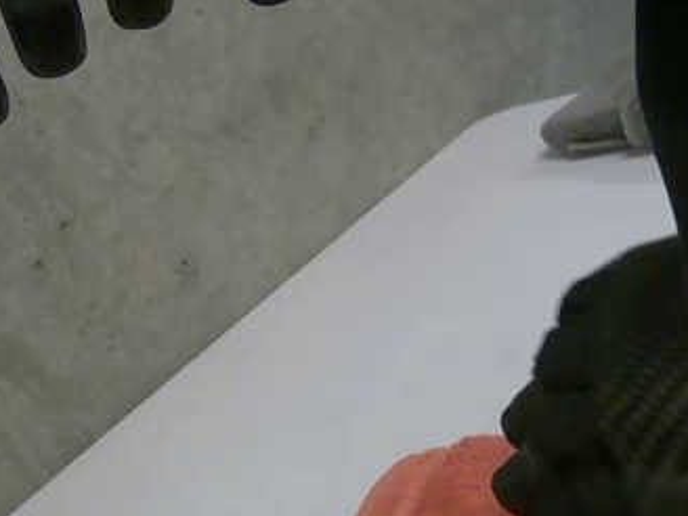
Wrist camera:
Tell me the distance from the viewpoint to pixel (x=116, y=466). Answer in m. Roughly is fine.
0.63 m
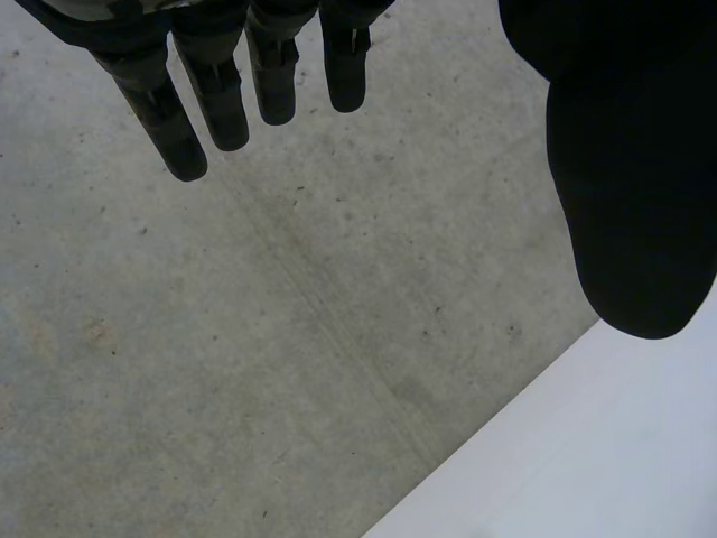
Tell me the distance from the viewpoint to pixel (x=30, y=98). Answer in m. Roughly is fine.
0.59 m
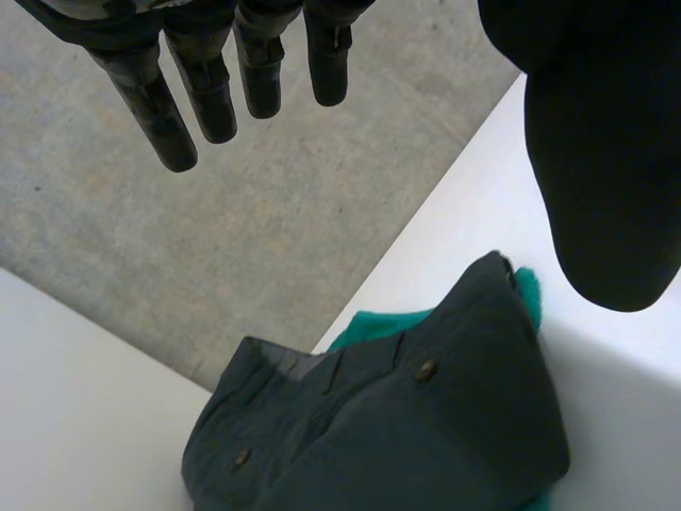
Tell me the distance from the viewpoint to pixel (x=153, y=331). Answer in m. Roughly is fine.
0.65 m
